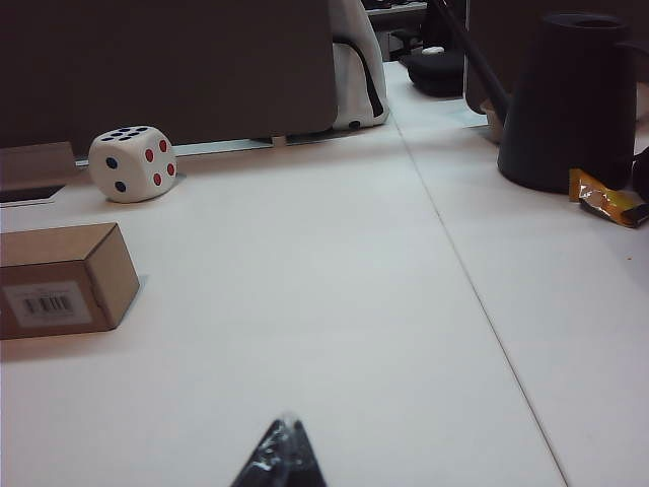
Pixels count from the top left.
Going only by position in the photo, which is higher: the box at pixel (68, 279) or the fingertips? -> the box at pixel (68, 279)
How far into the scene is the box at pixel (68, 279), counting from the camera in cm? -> 35.7 centimeters
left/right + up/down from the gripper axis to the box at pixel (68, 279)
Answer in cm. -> left 19.7 centimeters and down 12.9 centimeters
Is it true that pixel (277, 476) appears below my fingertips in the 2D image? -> yes
